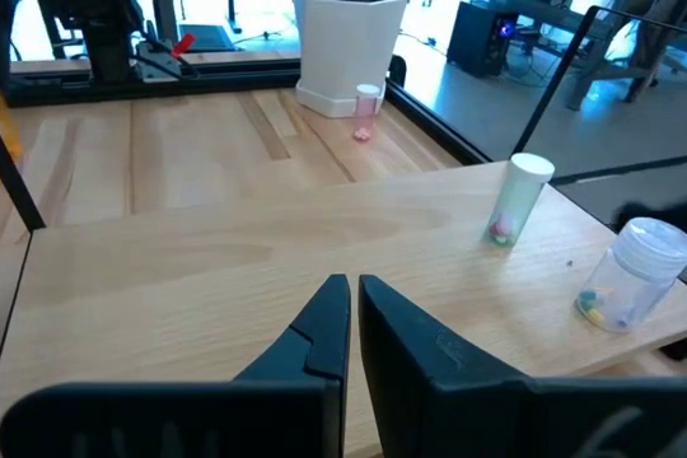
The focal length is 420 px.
camera depth of the slim white-capped bottle located at (x=517, y=199)	11 inches
the slim white-capped bottle located at (x=517, y=199) est. width	1 inch
true distance the tiny pink bottle located at (x=364, y=111) to the white planter located at (x=347, y=56)	3 inches
